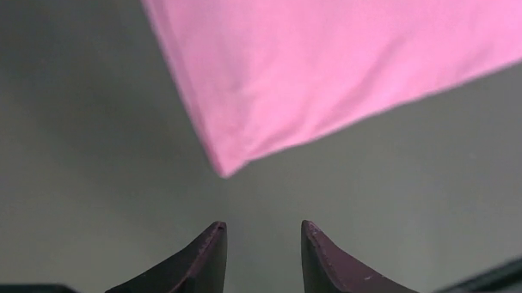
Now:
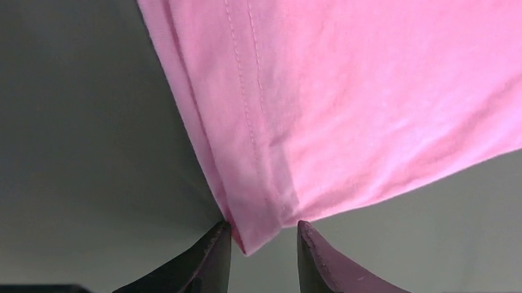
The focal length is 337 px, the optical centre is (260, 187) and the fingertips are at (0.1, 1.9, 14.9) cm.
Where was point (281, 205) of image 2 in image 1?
[243, 140]
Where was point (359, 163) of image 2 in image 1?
[294, 107]
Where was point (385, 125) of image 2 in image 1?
[307, 78]
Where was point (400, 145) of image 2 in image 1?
[322, 93]
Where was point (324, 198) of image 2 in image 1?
[273, 134]
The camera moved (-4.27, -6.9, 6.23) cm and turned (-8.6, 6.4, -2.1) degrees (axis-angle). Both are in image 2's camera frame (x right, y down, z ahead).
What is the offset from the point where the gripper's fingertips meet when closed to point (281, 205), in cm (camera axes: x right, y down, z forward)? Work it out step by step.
In image 1: (243, 140)
Lens distortion: small
With the camera's turn undone = (243, 140) rotated by (8.6, -6.4, 2.1) degrees = (206, 85)
Shift in y = 85 - 205 = -120 px
Pixels from centre = 85 - 187 = -102 px
Depth = (focal length × move down - pixels from centre × move ahead) / shift = (337 × (-6.9) - (-102) × 6.23) / (-120) = (-2325.3 - (-635.46)) / (-120) = -1689.84 / (-120) = 14.1 cm
Right of the camera = (x - centre x) × depth / focal length = (281 - 260) × 14.1 / 337 = 0.9 cm
Down from the camera = (y - centre y) × depth / focal length = (205 - 187) × 14.1 / 337 = 0.8 cm
Offset = (right, down, depth) - fingertips = (0.9, 0.8, 14.1) - (0.1, 1.9, 14.9) = (0.8, -1.1, -0.8) cm
Would closing now pinch that exact spot? maybe
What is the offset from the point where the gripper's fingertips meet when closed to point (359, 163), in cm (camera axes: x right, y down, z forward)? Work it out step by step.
In image 1: (294, 107)
Lens distortion: small
With the camera's turn undone = (294, 107) rotated by (8.6, -6.4, 2.1) degrees = (261, 52)
Shift in y = 52 - 163 = -111 px
Pixels from centre = 52 - 187 = -135 px
Depth = (focal length × move down - pixels from centre × move ahead) / shift = (337 × (-6.9) - (-135) × 6.23) / (-111) = (-2325.3 - (-841.05)) / (-111) = -1484.25 / (-111) = 13.4 cm
Right of the camera = (x - centre x) × depth / focal length = (359 - 260) × 13.4 / 337 = 3.9 cm
Down from the camera = (y - centre y) × depth / focal length = (163 - 187) × 13.4 / 337 = -1.0 cm
Offset = (right, down, depth) - fingertips = (3.9, -1.0, 13.4) - (0.1, 1.9, 14.9) = (3.8, -2.9, -1.5) cm
Would closing now pinch that exact spot? no
